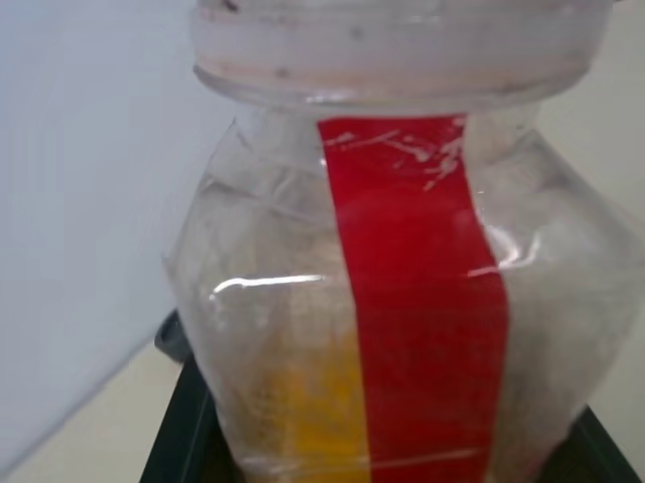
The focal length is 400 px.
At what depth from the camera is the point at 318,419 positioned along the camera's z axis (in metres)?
0.082

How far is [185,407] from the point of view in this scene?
0.066m

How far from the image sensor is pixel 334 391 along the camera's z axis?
0.087 meters

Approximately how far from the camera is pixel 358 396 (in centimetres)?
8.6

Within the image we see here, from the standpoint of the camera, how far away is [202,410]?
6.6cm

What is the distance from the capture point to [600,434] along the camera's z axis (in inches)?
2.71

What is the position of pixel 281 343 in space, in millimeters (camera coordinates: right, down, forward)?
(-12, 27, 106)

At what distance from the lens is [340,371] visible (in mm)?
92

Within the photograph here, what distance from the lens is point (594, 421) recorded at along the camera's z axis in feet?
0.236

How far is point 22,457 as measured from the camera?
1.569 feet

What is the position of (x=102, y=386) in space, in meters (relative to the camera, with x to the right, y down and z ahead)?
(-0.285, 0.184, 0.500)

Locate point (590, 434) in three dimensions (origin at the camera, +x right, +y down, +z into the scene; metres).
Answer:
(0.046, 0.033, 0.069)

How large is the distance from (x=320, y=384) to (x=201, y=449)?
0.113 ft
